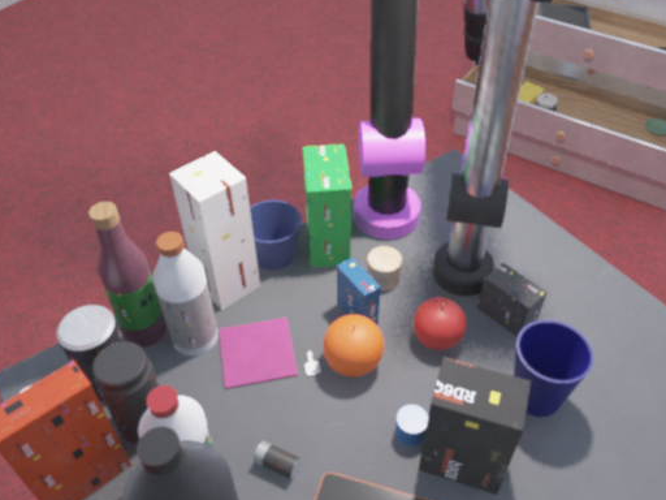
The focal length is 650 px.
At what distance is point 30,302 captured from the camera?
1.88 meters

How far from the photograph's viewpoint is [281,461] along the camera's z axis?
2.515ft

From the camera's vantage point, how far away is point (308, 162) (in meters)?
0.93

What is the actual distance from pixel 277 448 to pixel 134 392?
0.588 feet

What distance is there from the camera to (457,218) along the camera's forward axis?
0.86 m

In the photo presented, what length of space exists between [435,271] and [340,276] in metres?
0.16

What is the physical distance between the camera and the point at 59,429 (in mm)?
666

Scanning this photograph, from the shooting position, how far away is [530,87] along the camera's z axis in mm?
2273

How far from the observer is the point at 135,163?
2299mm

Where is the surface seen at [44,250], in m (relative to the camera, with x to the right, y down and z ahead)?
(-0.881, 0.002, 2.017)

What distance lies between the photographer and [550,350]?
0.83 metres

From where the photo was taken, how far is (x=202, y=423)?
0.69 m

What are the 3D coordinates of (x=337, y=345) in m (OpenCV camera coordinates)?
(0.006, 0.121, 0.829)

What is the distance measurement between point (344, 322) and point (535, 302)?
0.26 meters

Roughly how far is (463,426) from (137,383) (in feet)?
1.17

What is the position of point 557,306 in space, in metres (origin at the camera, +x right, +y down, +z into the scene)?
(0.327, 0.082, 0.948)

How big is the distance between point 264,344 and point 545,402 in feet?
1.22
